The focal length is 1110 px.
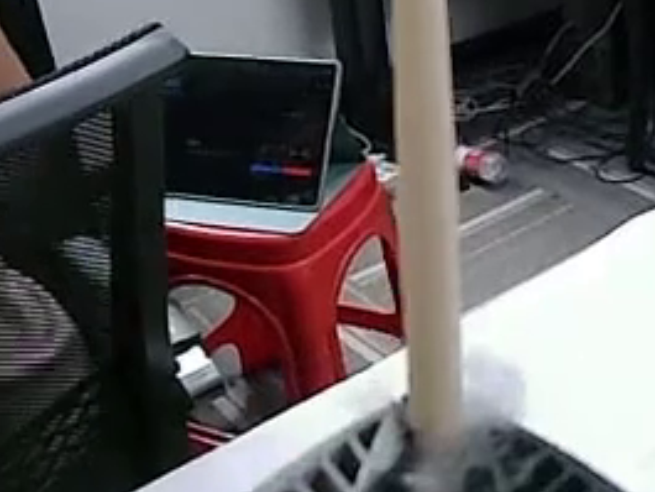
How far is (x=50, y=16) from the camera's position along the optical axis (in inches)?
84.32

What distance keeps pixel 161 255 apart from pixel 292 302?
666 mm

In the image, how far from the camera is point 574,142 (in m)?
2.436

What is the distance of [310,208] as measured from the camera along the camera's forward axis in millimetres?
1394

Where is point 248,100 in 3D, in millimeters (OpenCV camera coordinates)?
(-99, -185, 1440)

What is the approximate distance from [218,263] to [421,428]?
1.270m

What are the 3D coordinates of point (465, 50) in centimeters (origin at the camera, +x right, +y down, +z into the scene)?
(32.4, -46.2, 261.1)

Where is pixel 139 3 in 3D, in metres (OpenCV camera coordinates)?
(-0.358, -0.469, 2.225)

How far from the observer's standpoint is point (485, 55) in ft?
8.647

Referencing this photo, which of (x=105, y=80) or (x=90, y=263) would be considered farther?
(x=90, y=263)

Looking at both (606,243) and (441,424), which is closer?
(441,424)

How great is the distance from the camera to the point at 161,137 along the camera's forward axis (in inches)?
25.93

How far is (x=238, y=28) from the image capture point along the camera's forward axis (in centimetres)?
235.6

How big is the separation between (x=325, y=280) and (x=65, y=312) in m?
0.714

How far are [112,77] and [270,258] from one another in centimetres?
77.7

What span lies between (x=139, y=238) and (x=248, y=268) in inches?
26.65

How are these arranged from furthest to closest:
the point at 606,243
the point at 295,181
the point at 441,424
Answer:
the point at 295,181 > the point at 606,243 > the point at 441,424

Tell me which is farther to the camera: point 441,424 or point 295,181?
point 295,181

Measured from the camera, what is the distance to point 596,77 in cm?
251.8

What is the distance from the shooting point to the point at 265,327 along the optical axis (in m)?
1.449

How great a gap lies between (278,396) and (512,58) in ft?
4.671

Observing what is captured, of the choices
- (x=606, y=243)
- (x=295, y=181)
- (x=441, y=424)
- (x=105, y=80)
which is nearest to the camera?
(x=441, y=424)

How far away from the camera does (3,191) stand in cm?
61.2
